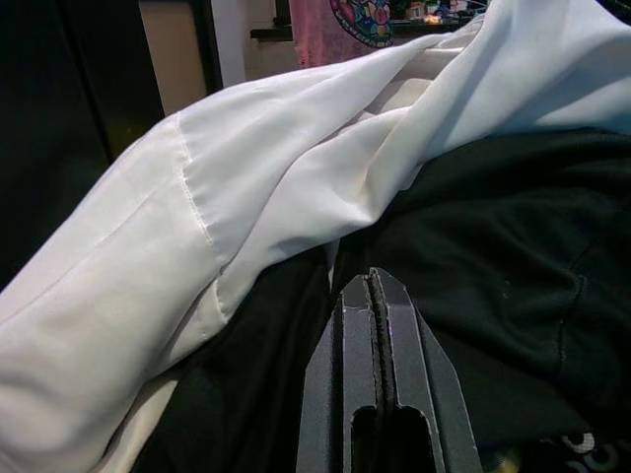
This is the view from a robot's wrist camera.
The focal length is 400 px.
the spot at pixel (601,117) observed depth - 138 mm
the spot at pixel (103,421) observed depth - 118 mm
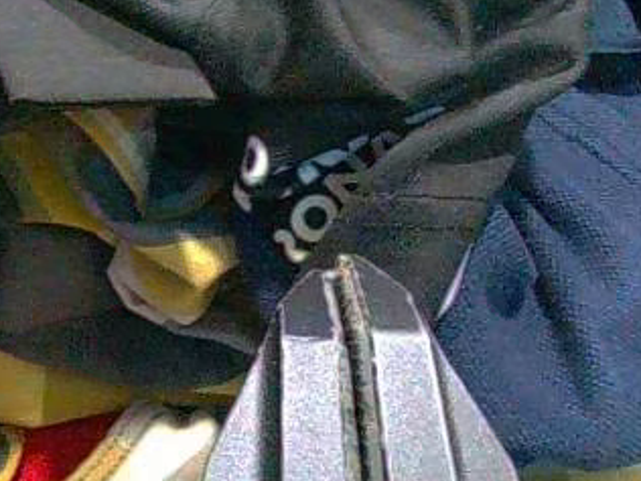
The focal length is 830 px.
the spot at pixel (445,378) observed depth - 85 mm
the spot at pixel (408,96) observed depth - 144 mm
